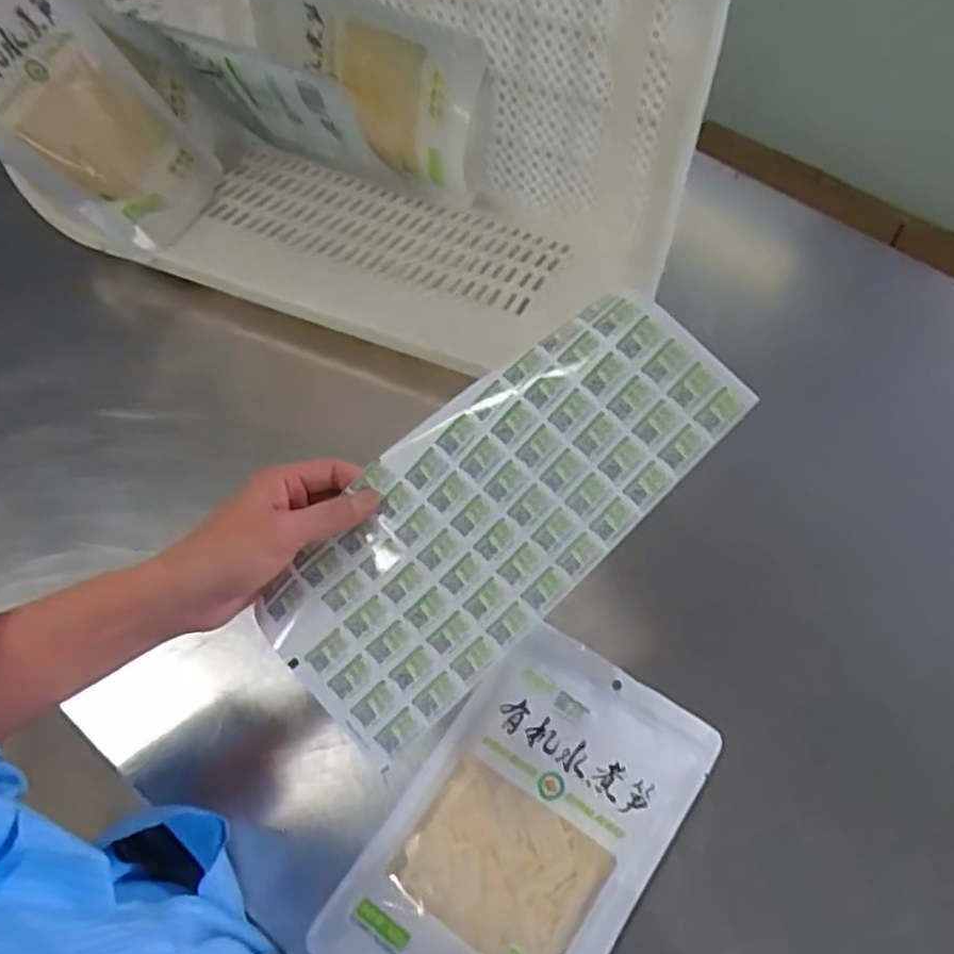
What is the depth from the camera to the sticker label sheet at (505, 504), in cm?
44.0
